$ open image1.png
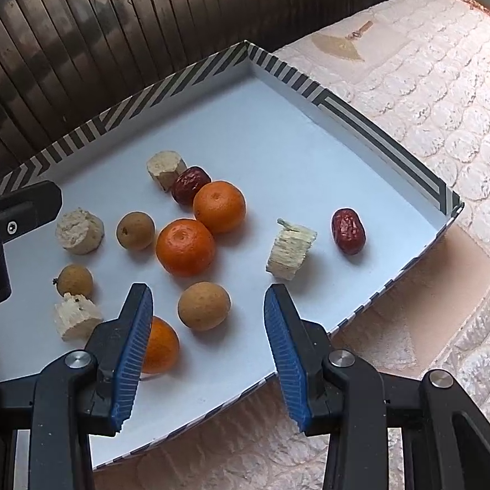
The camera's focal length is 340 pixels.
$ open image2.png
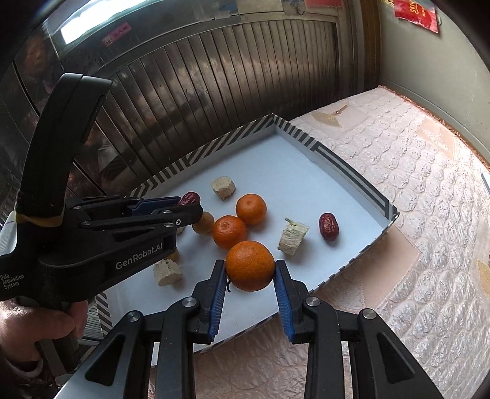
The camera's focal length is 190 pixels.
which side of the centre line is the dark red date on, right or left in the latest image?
Right
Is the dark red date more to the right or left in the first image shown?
Right
